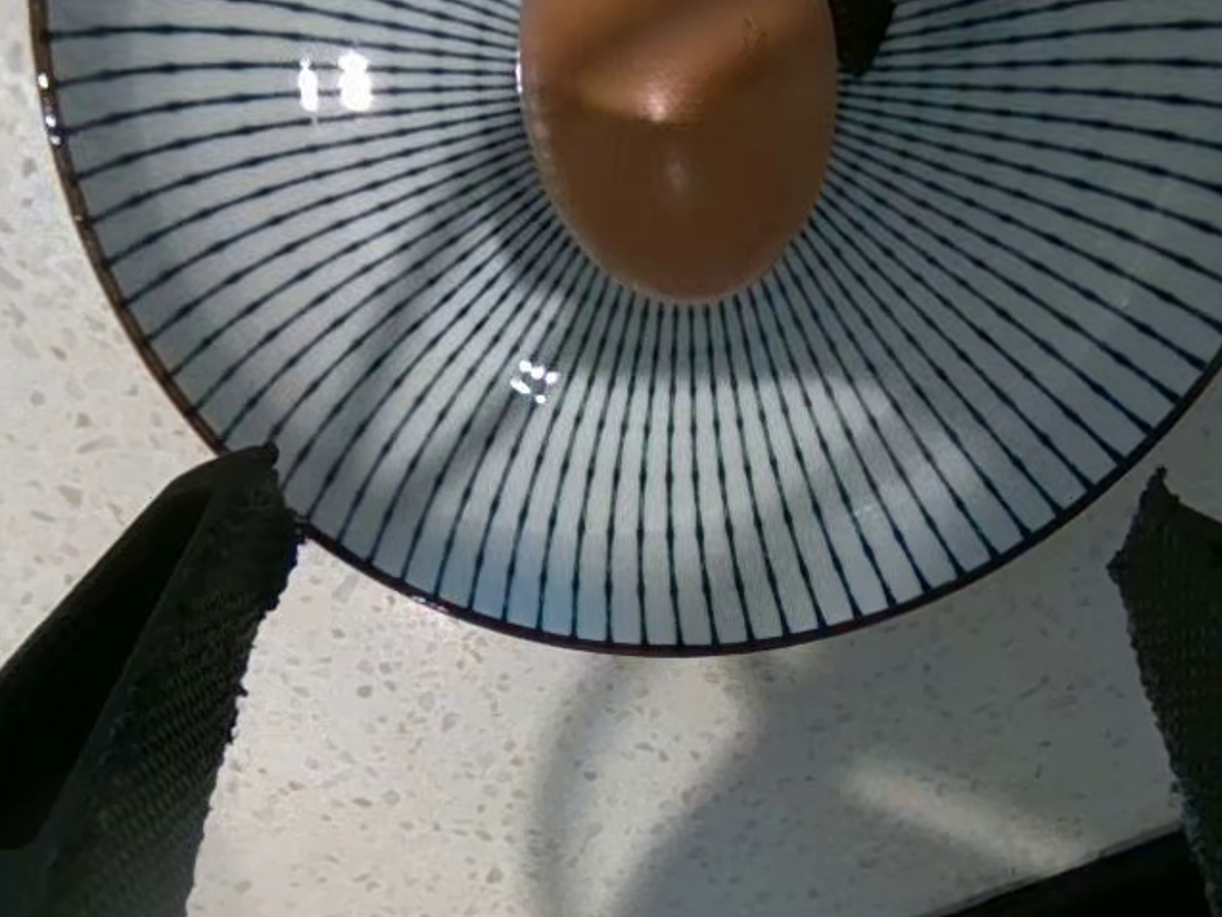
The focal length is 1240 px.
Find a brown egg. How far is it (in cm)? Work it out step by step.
Location: (680, 45)
Endpoints: (522, 93), (835, 93)
Apparent span = 835 - 522 = 313 px
True span ~ 4.1 cm
Depth = focal length * true span / apparent span = 1240 * 4.1 / 313 = 16.2 cm
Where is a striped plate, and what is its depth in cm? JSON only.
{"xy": [645, 476], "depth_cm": 22.1}
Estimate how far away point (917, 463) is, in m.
0.22
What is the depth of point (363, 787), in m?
0.27
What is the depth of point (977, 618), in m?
0.25
